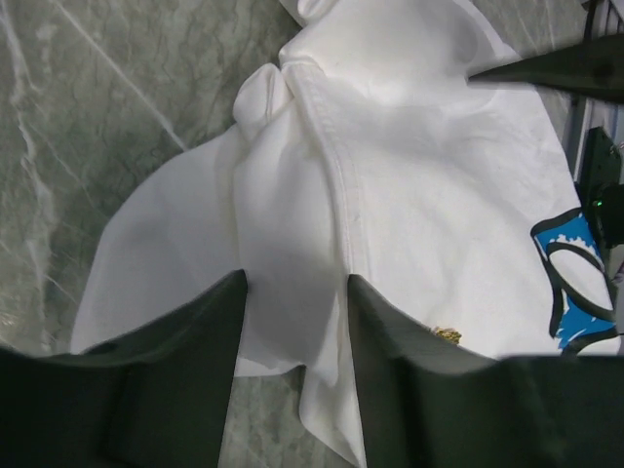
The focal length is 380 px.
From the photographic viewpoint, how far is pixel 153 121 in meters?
0.17

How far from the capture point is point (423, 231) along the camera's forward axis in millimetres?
173

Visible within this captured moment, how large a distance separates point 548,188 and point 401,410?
0.24 m

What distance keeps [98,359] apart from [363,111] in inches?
6.55

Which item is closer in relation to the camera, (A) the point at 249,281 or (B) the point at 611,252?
(A) the point at 249,281

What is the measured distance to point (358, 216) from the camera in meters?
0.15

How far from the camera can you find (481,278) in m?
0.20

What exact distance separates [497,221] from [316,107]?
0.11m

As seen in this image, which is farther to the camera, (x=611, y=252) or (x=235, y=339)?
(x=611, y=252)

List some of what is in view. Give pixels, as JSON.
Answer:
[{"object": "brooch", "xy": [448, 334]}]

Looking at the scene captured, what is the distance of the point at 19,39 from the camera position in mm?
150

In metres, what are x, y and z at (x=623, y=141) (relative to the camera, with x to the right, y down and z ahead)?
(0.390, -0.118, 0.470)

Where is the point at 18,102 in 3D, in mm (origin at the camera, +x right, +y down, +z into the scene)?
(-115, -52, 148)

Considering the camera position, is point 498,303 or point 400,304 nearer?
point 400,304

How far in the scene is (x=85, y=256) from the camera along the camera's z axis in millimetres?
157

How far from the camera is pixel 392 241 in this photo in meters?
0.16

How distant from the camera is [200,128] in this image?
0.19 metres

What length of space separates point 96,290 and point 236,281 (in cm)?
6.8
